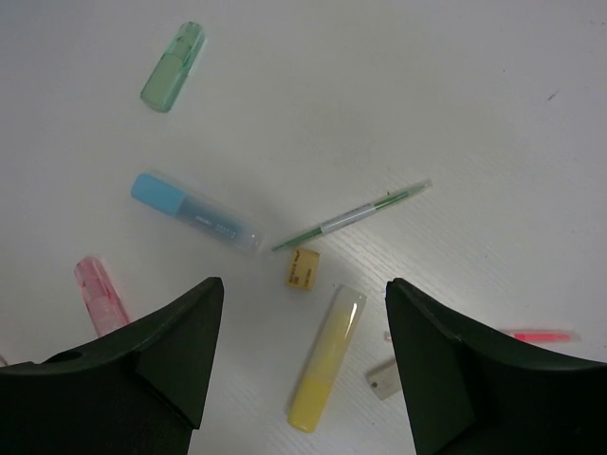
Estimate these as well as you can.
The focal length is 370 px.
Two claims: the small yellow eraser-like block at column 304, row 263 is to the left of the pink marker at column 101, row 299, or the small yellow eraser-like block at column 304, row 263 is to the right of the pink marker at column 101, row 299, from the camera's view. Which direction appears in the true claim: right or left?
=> right
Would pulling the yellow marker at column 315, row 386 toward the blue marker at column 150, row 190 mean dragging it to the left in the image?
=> yes
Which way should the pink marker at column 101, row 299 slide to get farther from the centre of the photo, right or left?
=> left
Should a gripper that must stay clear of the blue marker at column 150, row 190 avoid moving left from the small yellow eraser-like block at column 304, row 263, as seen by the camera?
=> yes
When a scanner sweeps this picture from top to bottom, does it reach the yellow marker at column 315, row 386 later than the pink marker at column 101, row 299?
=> yes
